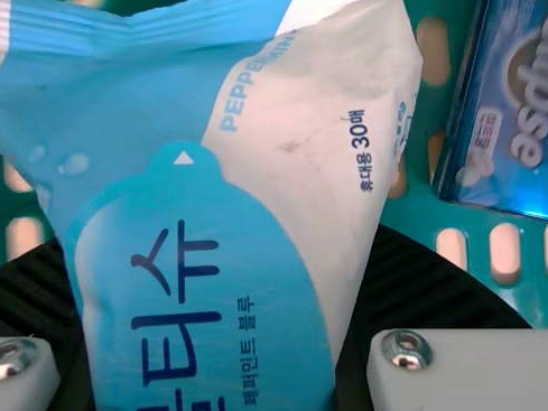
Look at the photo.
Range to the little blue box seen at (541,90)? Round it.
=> The depth is 0.13 meters.
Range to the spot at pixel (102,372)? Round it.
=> The depth is 0.07 meters.
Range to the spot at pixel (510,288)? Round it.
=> The depth is 0.16 meters.
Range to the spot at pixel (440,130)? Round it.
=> The depth is 0.15 meters.
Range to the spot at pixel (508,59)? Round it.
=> The depth is 0.13 meters.
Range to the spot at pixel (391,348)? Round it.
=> The depth is 0.07 meters.
